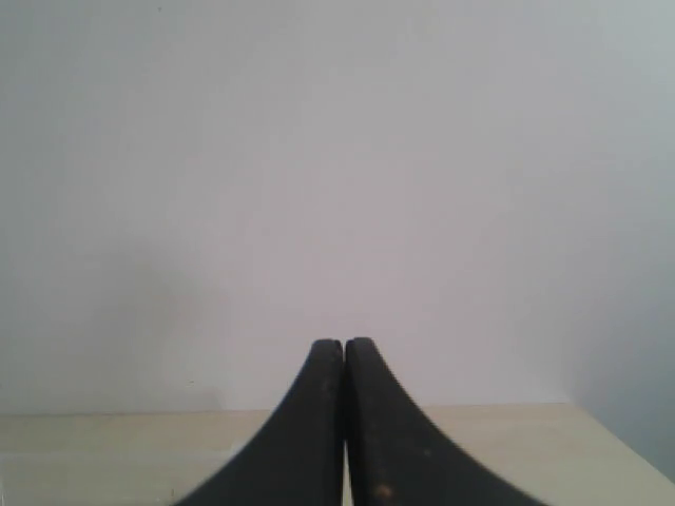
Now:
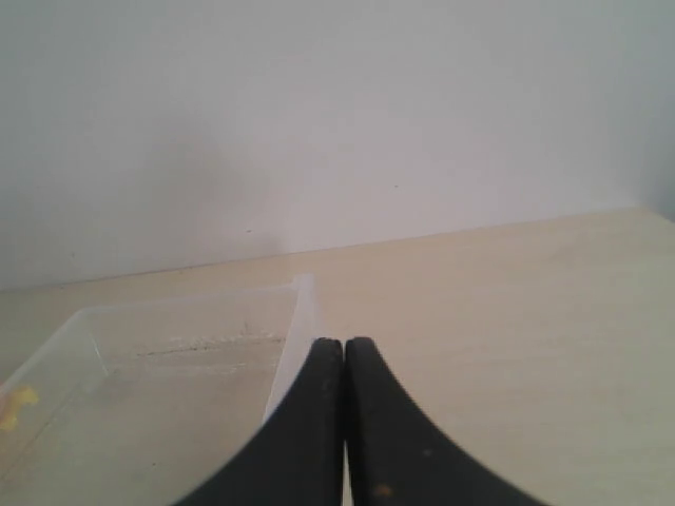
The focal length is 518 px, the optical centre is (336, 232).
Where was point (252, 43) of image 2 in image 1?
[230, 208]
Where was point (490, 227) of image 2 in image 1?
[432, 406]
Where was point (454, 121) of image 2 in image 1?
[404, 300]
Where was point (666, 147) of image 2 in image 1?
[592, 349]
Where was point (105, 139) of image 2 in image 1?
[67, 274]
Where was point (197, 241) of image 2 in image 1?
[136, 388]
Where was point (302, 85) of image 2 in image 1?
[269, 250]
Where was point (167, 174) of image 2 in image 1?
[121, 315]
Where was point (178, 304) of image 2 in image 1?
[105, 461]
